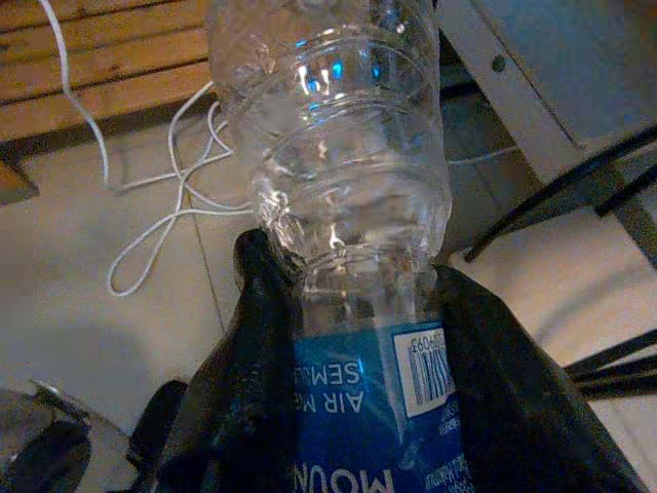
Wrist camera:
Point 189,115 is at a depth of 78.7 cm.
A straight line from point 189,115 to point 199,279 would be 32.9 cm long.
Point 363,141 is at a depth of 8.5 cm.
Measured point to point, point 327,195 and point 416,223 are 1.8 cm apart.
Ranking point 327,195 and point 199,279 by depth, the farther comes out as point 199,279.
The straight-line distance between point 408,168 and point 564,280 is 68.4 cm.
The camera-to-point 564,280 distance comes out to 66.1 cm.
